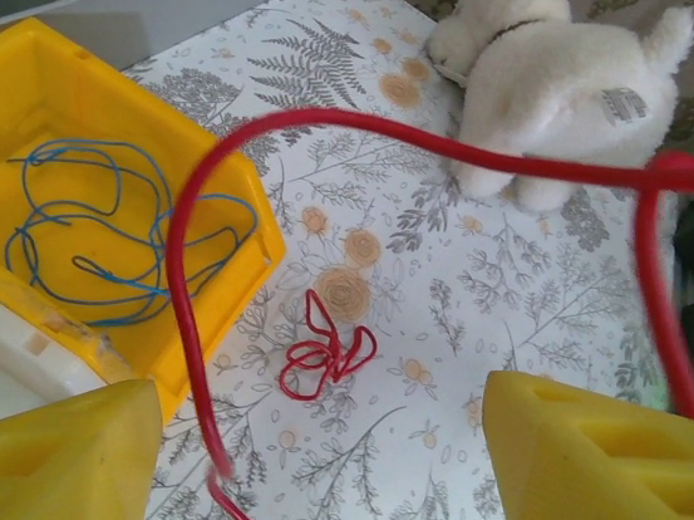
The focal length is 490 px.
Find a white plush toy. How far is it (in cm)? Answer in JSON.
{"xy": [559, 69], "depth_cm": 34.5}
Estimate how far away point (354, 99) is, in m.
0.42
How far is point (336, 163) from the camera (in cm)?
37.6
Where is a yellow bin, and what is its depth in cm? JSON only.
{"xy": [244, 171], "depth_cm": 24.8}
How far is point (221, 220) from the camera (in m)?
0.28
